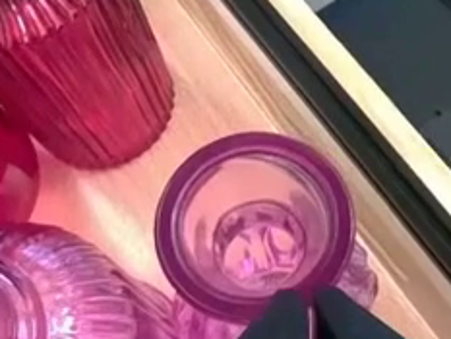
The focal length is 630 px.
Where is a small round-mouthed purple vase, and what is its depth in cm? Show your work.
Position in the image: (258, 229)
Edge pixels: (168, 278), (348, 197)
Size in pixels = √((348 - 168)² + (278 - 197)²) = 197 px
Actual size ≈ 3.7 cm
Distance from the camera = focal length · actual size / size in pixels = 630 · 3.7 / 197 = 11.8 cm
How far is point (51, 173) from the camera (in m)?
0.247
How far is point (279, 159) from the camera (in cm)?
12.3
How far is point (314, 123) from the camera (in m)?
0.402
